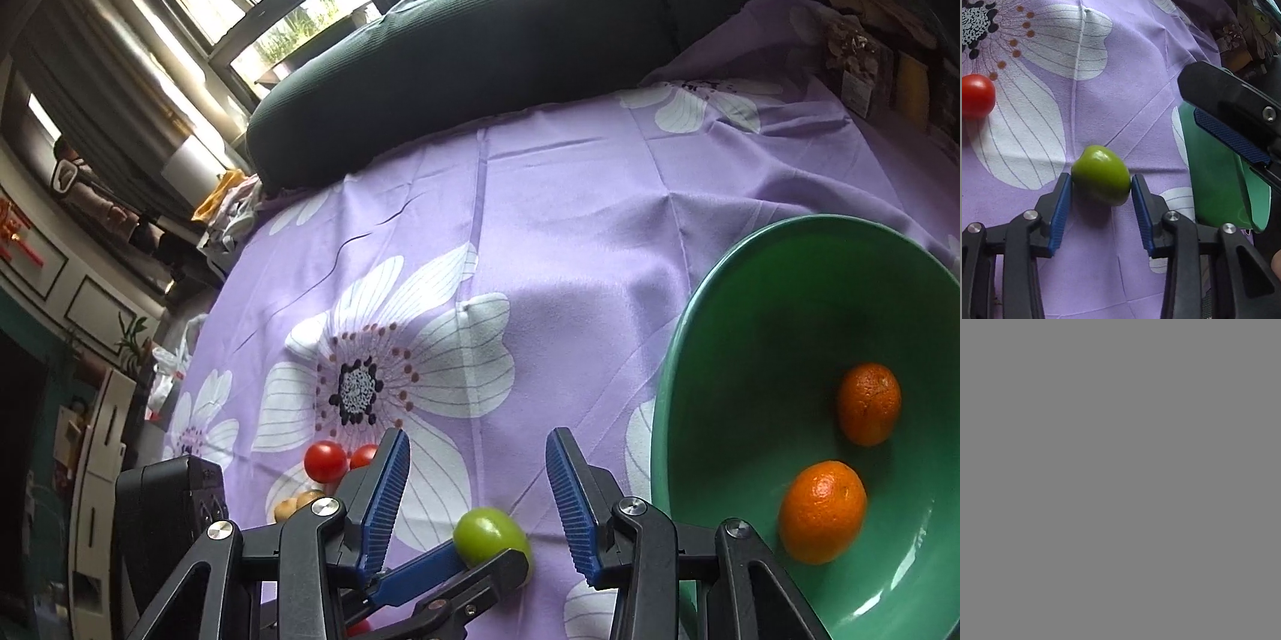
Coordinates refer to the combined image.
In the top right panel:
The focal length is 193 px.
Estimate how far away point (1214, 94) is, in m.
0.063
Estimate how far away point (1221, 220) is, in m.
0.144
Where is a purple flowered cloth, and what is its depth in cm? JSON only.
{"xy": [1110, 88], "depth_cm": 15.7}
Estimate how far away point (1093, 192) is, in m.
0.112
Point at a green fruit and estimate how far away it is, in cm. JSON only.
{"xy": [1101, 174], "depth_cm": 11.0}
